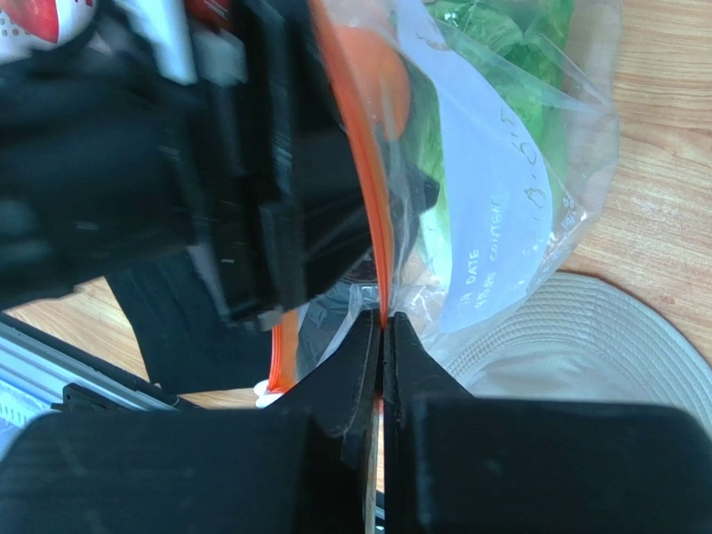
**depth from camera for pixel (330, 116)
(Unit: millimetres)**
128 mm

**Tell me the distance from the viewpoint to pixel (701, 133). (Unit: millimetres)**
273 mm

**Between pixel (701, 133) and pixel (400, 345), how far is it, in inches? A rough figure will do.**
11 in

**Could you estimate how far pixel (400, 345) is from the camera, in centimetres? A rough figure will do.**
11 cm

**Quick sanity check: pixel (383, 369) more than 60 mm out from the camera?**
yes

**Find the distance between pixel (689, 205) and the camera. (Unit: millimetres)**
285 mm

